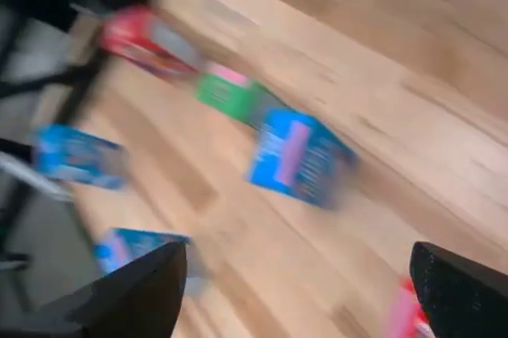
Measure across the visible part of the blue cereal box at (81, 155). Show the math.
Physical span ~ 8.2 cm
Endpoints: (77, 181), (86, 133)
Apparent span = sqrt((86 - 77)**2 + (181 - 133)**2) = 49 px
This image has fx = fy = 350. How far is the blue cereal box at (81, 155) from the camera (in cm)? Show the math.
Distance from the camera = focal length * physical span / apparent span = 350 * 8.2 / 49 = 58.6 cm
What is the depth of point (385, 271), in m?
0.361
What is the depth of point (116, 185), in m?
0.614
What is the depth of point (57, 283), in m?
1.987
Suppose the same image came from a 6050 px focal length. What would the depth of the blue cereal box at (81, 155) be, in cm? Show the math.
Distance from the camera = focal length * physical span / apparent span = 6050 * 8.2 / 49 = 1012.4 cm
